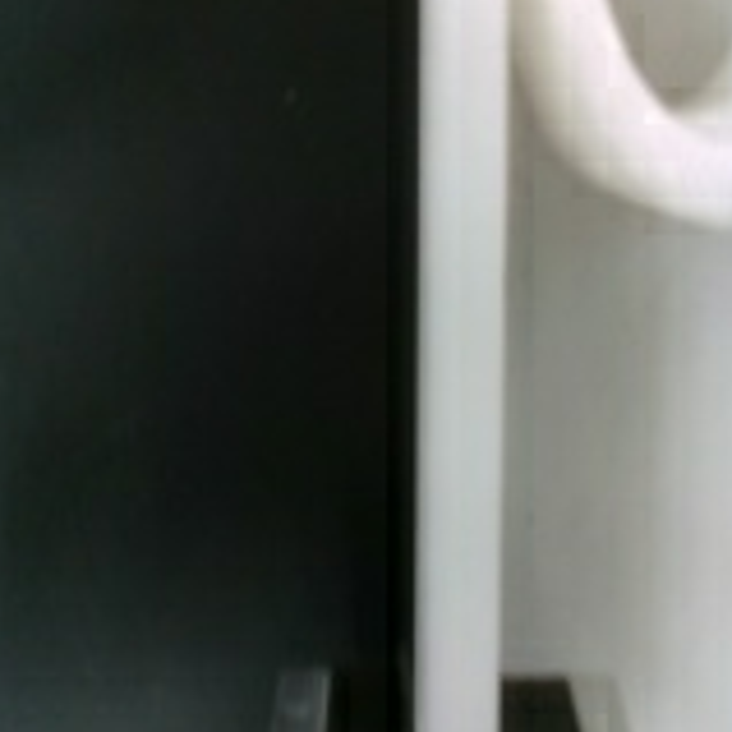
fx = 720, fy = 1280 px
what is distance of the surface at x=89, y=573 to the camera
Answer in cm. Tell me briefly.
Answer:
10.5 cm.
From the camera, how far is the surface at x=89, y=540 (cm)? Tell me briefly.
Answer:
Looks like 10.5 cm.
Can you tell how far the surface at x=172, y=75 is from the camera (cm)? Tell me briefly.
Answer:
Approximately 9.8 cm.
What's the straight distance from the surface at x=89, y=540 over to the surface at x=89, y=573 (cm)? Tell me briefly.
Answer:
Just about 0.3 cm.
